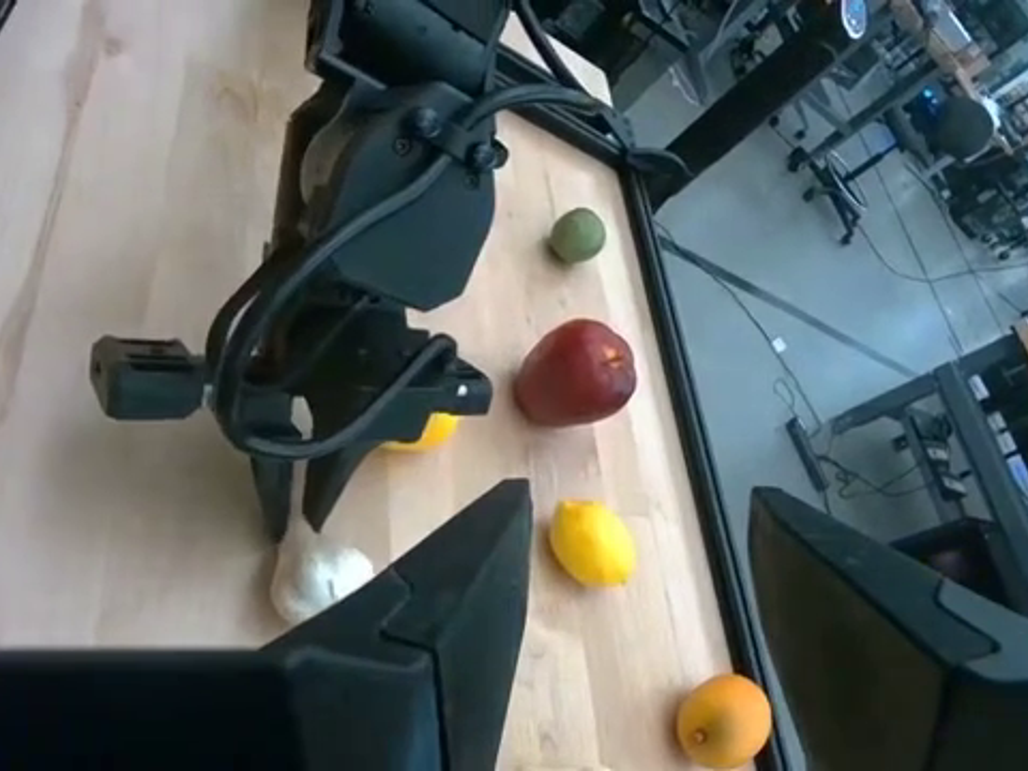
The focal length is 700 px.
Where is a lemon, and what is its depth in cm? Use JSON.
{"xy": [587, 536], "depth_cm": 46.4}
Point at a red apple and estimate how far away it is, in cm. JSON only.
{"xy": [579, 378], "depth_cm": 48.4}
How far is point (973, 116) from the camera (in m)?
3.814
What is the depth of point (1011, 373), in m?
2.745
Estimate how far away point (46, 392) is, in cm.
32.3
